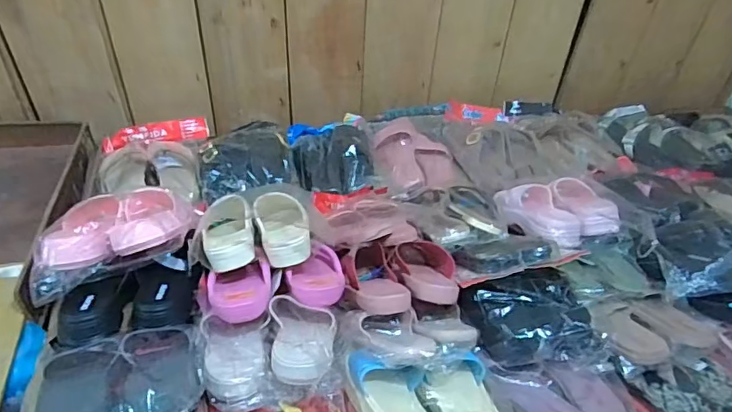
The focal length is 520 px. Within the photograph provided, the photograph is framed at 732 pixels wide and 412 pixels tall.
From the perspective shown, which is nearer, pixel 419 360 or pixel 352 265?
pixel 419 360

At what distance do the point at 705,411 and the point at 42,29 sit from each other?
142.2 cm

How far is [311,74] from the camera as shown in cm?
131.6

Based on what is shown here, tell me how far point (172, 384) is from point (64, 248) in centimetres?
26.1

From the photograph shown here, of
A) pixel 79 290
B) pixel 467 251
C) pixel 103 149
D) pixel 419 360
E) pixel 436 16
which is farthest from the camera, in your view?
pixel 436 16

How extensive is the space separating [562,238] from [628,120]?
2.153 ft

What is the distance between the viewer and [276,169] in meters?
1.05

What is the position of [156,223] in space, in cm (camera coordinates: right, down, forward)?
(-31.4, 2.6, 78.1)

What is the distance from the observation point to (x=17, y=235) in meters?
1.02

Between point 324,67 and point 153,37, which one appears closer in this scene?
point 153,37

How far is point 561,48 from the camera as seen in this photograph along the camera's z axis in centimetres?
142.7

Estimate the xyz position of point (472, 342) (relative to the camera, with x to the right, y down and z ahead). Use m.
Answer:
(0.155, 0.199, 0.759)

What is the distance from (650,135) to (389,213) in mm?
757

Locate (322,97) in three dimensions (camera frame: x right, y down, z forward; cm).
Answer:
(-11.2, -28.3, 135.6)

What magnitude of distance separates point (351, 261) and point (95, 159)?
28.00 inches

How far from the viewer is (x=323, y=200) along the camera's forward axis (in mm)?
1063

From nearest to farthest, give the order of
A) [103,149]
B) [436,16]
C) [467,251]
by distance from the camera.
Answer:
[467,251] → [103,149] → [436,16]

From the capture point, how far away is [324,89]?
1.34m

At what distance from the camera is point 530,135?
125.5 centimetres

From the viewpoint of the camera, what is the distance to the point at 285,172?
1086 millimetres

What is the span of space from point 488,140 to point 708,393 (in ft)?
2.20

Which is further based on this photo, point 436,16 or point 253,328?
point 436,16

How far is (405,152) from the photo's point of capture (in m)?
1.19
